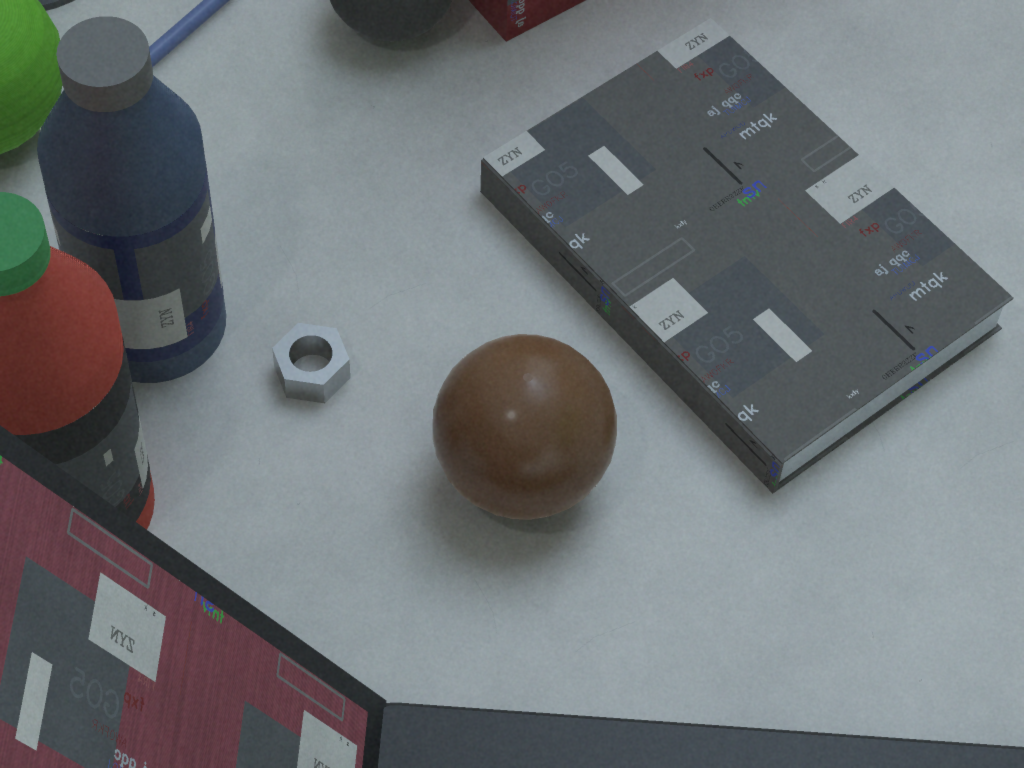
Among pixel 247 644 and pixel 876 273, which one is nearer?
pixel 247 644

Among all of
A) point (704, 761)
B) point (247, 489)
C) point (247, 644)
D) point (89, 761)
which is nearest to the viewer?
point (89, 761)

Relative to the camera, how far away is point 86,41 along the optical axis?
2.458 ft

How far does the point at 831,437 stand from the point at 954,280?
0.081 meters

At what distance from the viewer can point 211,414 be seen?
861mm

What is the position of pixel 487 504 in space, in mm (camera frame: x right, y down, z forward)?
(-9, 43, 809)

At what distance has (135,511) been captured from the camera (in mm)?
814

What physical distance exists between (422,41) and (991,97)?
0.239 m

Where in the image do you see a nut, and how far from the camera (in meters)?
[306,345], 0.870 meters

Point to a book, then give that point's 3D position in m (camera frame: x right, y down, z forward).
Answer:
(743,251), at (0.089, -0.051, 0.881)

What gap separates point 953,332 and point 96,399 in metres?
0.327

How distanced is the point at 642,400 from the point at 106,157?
229mm

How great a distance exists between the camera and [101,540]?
2.207ft

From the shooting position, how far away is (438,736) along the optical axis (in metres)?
0.781

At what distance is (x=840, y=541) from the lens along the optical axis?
33.07 inches

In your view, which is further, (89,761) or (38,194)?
(38,194)

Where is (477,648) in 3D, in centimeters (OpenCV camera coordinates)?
(-1.2, 9.4, 81.3)

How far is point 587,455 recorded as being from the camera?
800mm

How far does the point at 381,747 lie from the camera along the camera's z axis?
0.779 m
